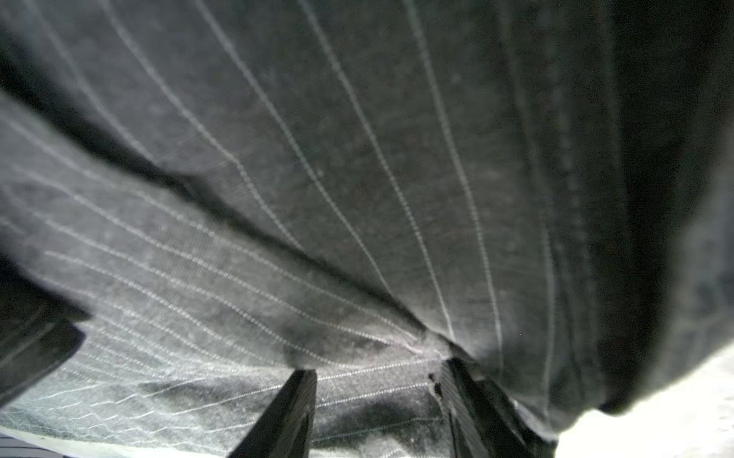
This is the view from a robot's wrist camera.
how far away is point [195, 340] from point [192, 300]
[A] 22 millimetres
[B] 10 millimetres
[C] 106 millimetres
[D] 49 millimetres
[A]
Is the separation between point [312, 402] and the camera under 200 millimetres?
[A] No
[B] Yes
[B]
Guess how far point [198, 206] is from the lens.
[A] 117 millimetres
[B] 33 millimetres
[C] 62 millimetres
[C]
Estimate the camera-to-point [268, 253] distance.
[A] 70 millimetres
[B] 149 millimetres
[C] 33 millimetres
[A]
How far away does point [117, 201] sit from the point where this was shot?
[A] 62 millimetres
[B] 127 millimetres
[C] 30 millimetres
[A]
